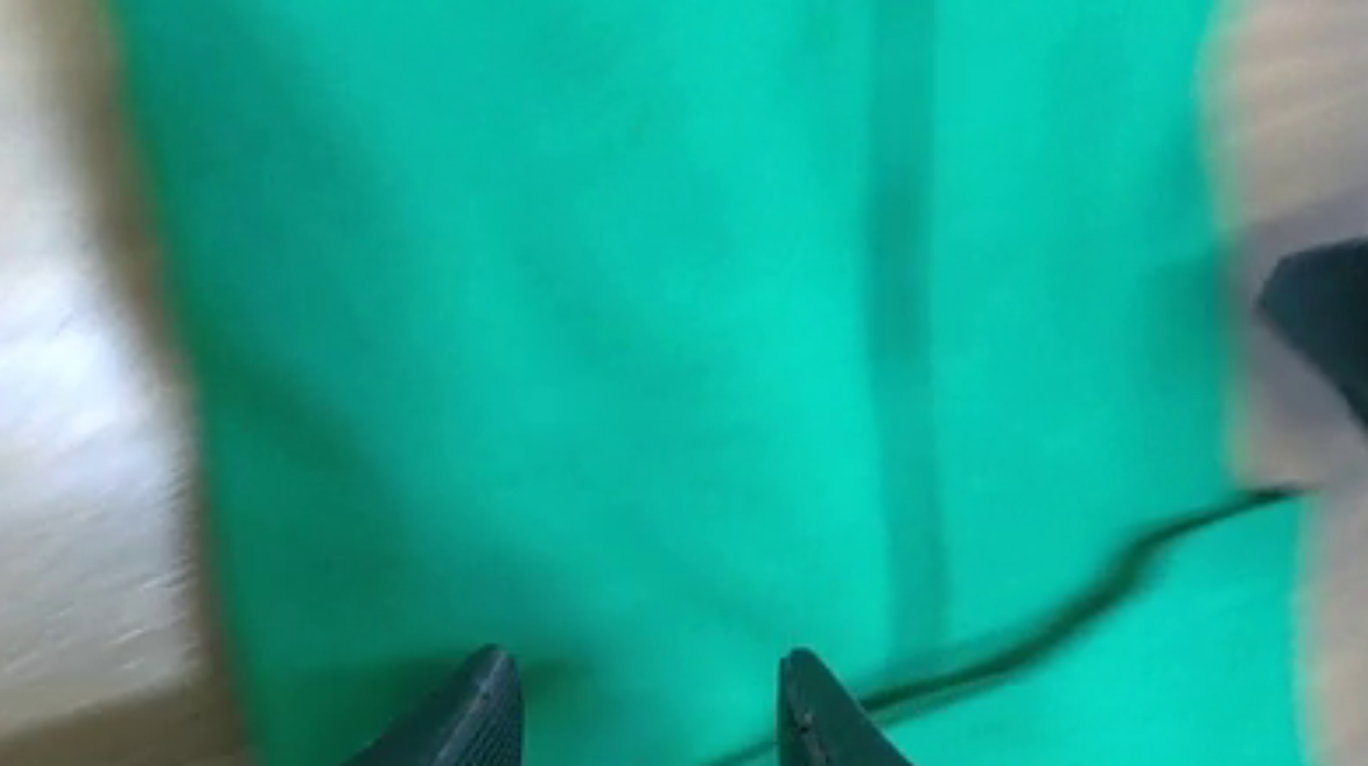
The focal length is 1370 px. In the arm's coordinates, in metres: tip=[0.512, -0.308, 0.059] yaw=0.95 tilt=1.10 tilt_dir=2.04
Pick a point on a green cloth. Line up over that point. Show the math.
Green cloth: pixel (663, 50)
Where the gripper would land: (517, 666)
Gap right in the picture ≈ 0.021 m
Gap up in the picture ≈ 0.080 m
Picture right, in the arm's axes = (cos(yaw), sin(yaw)) = (cos(0.95), sin(0.95)) = (0.582, 0.813)
Picture up, in the arm's axes = (-sin(yaw), cos(yaw)) = (-0.813, 0.582)
Move = gap right · picture right + gap up · picture up = 0.021 · (0.582, 0.813) + 0.080 · (-0.813, 0.582) = (-0.053, 0.064) m
New position = tip + move = (0.512, -0.308) + (-0.053, 0.064) = (0.459, -0.244) m
Length of the move = √((-0.053)² + 0.064²) = 0.083 m
Lined up already (within 0.02 m)? 0.083 ≥ 0.02, so no
